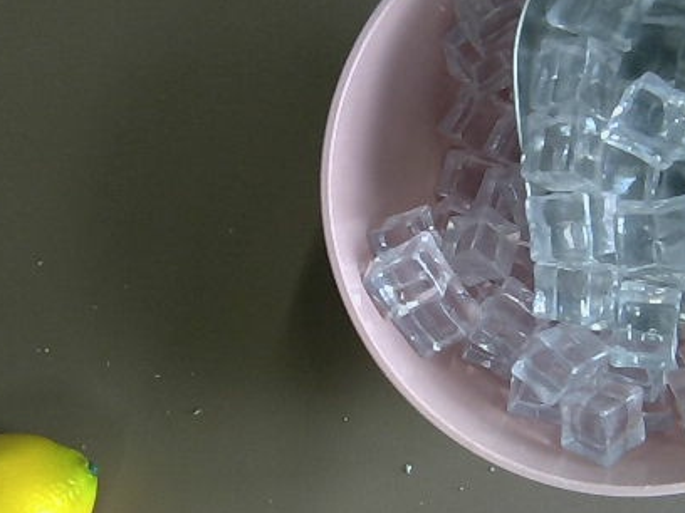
The estimated depth of pixel column 533, row 346 from the camera is 27.0 cm.
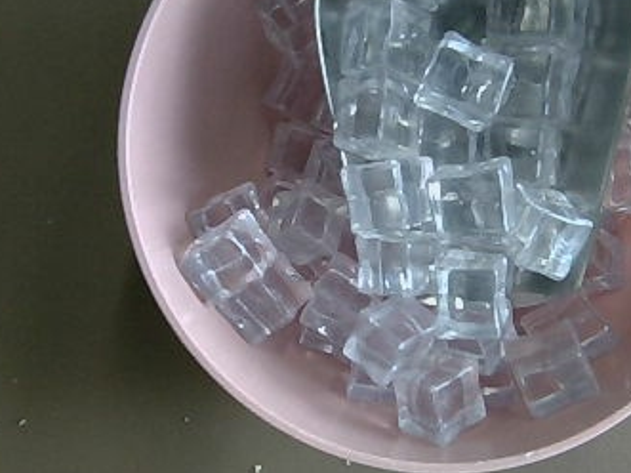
The estimated depth of pixel column 523, row 107 from the camera is 28.1 cm.
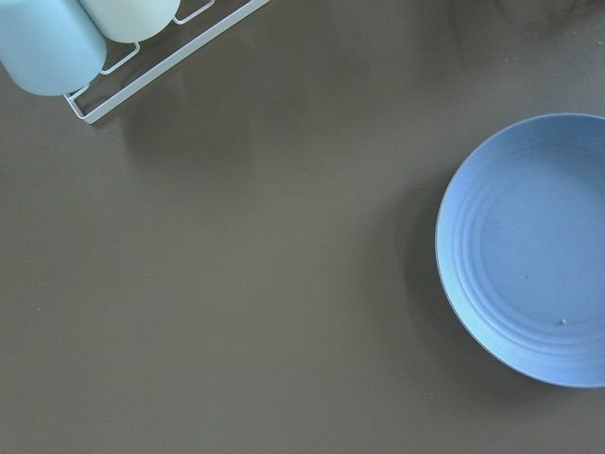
The estimated depth of pixel column 131, row 49 from the camera is 41.8 cm.
